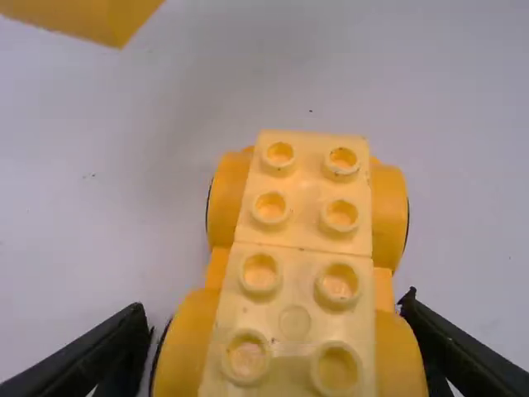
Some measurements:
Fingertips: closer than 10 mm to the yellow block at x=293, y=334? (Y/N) N
